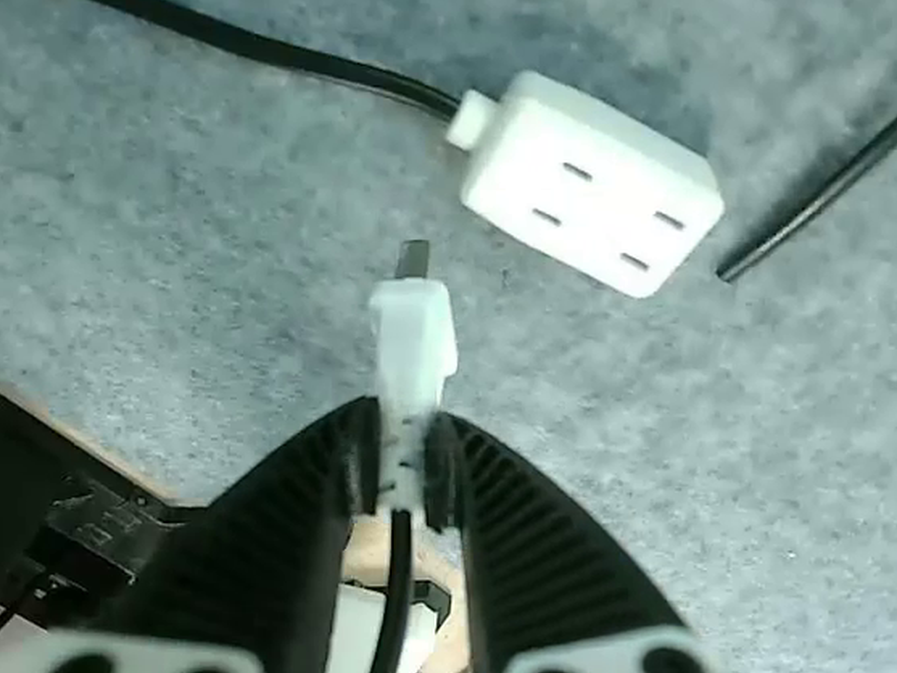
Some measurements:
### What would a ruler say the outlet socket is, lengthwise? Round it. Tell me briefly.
The length of the outlet socket is about 0.06m.

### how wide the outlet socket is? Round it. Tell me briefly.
The outlet socket measures 0.03m across.

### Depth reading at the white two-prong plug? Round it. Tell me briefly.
The depth of the white two-prong plug is 0.13m.

